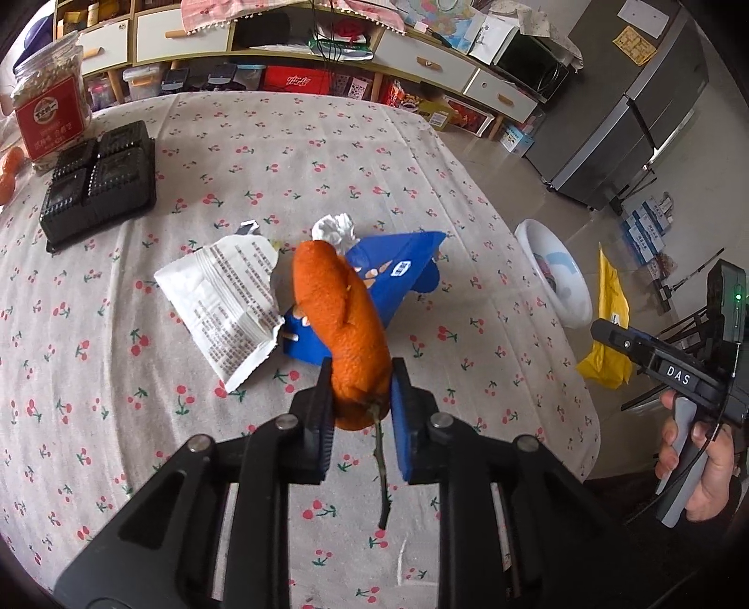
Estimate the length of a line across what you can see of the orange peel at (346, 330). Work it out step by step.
True span ≈ 2.1 cm
Edge pixels: (320, 339), (379, 319)
Span in pixels = √((379 − 320)² + (339 − 319)²) = 62 px
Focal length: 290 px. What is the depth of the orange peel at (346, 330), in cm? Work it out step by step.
Distance from the camera = focal length × true span ÷ span in pixels = 290 × 2.1 ÷ 62 = 9.8 cm
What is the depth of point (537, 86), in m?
0.97
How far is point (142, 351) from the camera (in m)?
0.13
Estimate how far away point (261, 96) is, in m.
0.30
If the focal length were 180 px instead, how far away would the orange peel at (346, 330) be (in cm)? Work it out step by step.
Distance from the camera = focal length × true span ÷ span in pixels = 180 × 2.1 ÷ 62 = 6.1 cm
